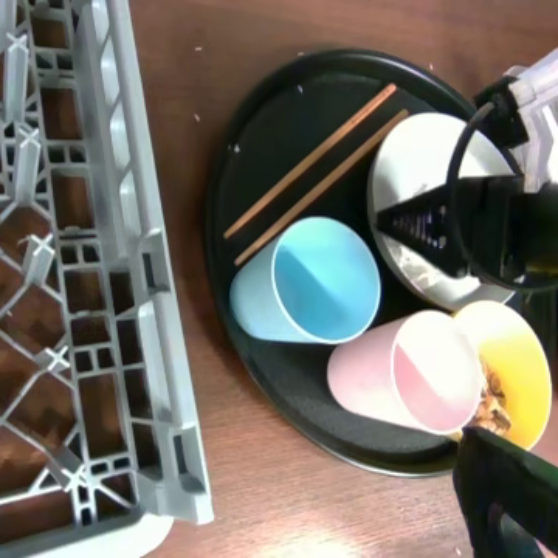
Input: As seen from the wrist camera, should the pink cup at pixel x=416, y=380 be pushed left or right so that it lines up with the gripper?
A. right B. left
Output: B.
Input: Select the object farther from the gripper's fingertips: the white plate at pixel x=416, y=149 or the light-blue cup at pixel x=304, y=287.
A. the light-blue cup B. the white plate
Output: B.
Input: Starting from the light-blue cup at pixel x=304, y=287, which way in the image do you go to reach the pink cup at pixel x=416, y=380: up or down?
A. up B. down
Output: B.
